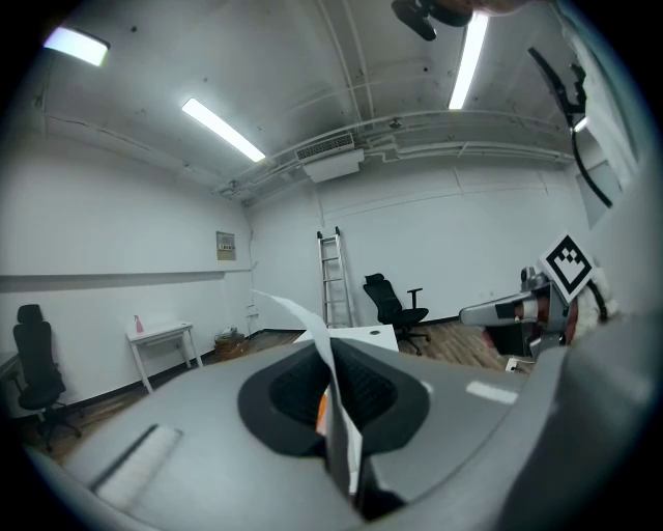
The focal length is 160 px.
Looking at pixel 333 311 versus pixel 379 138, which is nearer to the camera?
pixel 379 138

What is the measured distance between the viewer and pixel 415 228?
218.5 centimetres

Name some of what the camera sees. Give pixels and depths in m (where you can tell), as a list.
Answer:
- ladder (329,278): 2.576 m
- black chair (392,302)
- white tissue (341,440)
- orange tissue box (321,413)
- white table (364,334): 0.834 m

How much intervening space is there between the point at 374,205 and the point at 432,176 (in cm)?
111.9

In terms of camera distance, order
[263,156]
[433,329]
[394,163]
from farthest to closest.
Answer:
[394,163]
[433,329]
[263,156]

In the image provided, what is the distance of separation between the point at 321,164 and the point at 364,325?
255.7 cm

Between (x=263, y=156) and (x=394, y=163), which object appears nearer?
(x=263, y=156)

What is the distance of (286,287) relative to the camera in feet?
9.159

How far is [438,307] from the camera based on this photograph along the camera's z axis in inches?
81.59

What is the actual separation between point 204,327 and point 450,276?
3.823 m

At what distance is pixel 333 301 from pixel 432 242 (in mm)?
1790

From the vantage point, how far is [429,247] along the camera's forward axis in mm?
2125

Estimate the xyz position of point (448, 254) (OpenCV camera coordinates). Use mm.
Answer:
(1839, -144, 2035)

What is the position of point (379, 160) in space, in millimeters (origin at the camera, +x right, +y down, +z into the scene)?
(898, -1790, 2325)

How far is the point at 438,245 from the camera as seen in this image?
208.1 cm

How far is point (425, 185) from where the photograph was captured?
2122mm

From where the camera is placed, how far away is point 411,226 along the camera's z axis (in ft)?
7.233

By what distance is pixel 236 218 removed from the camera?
2.764 metres
